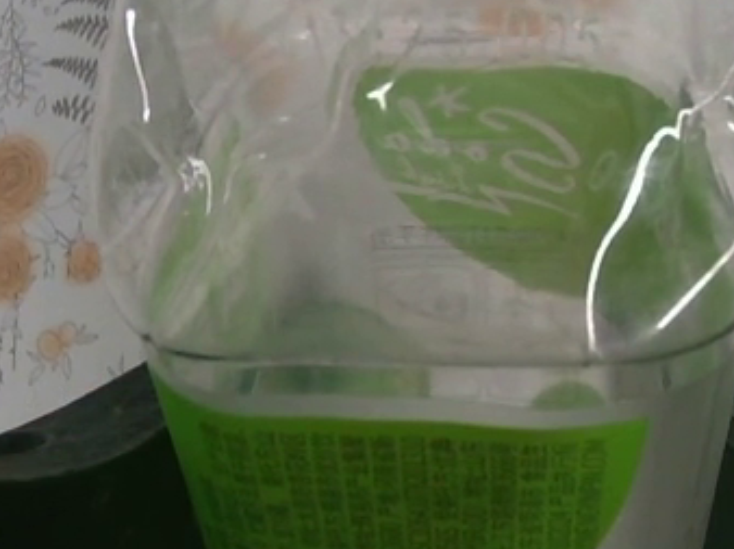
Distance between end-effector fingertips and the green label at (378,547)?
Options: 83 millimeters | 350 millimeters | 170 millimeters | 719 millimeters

83 millimeters

